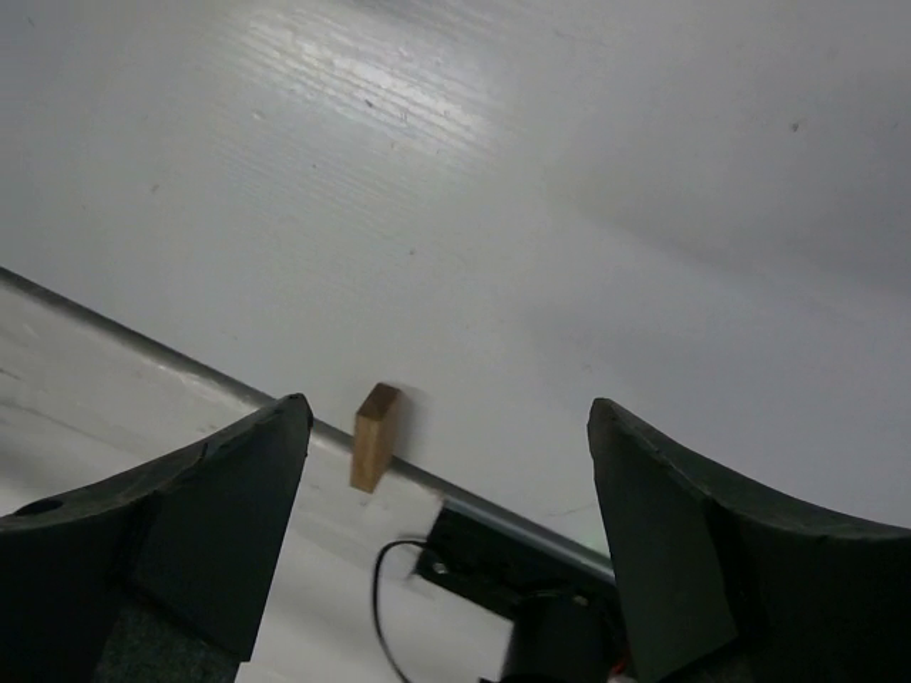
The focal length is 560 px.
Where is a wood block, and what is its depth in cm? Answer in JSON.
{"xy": [377, 416], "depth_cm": 29.6}
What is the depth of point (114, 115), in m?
0.278
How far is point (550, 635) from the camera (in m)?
0.318
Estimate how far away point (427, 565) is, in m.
0.381
